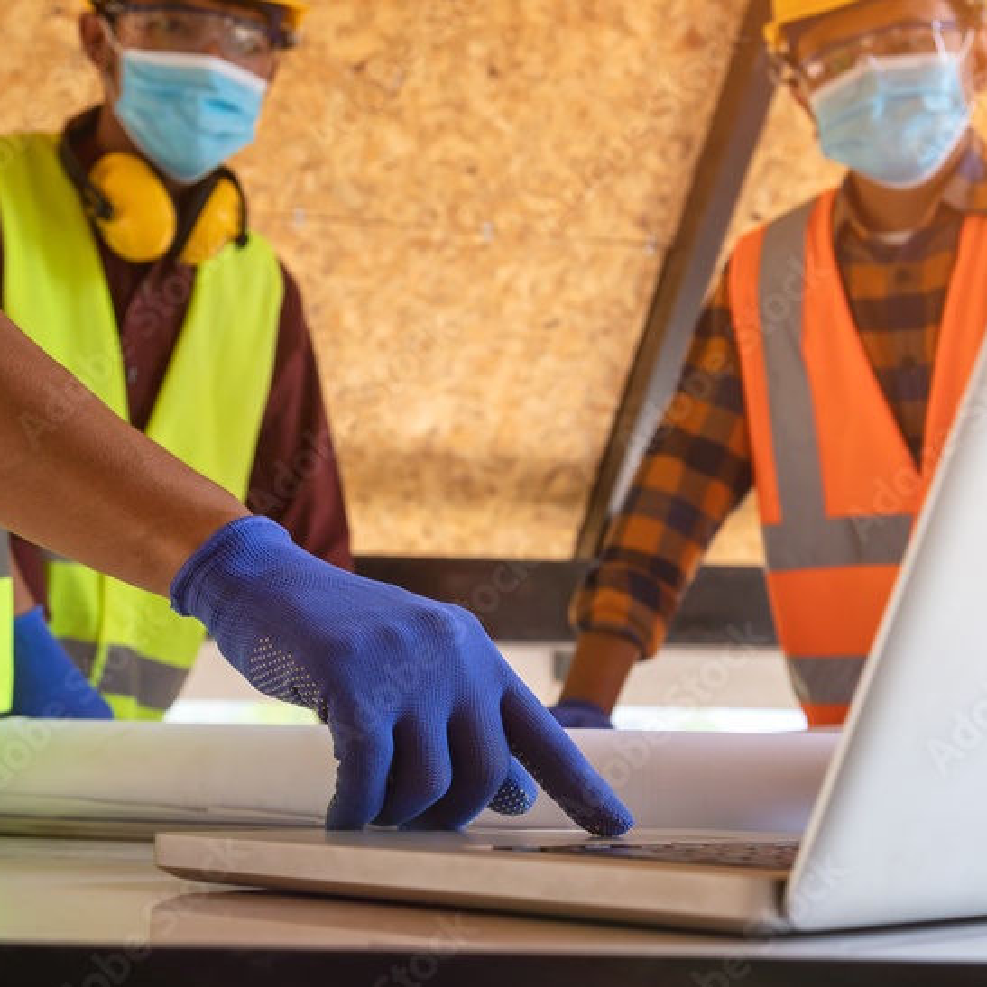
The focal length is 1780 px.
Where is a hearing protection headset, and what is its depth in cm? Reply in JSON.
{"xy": [152, 204], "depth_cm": 178.4}
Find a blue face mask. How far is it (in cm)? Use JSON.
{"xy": [894, 118], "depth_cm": 178.7}
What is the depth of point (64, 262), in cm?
176.5
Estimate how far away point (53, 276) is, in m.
1.753
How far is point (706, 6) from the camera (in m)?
2.458
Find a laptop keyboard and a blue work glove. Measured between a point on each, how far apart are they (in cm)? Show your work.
Laptop keyboard: pixel (681, 852), depth ≈ 71.3 cm
Blue work glove: pixel (387, 688), depth ≈ 80.2 cm
Gap across the image ≈ 13.5 cm
Depth gap = 80.2 - 71.3 = 8.9 cm
Distance = √(gap across the image² + depth gap²) = √(13.5² + 8.9²) = 16.2 cm
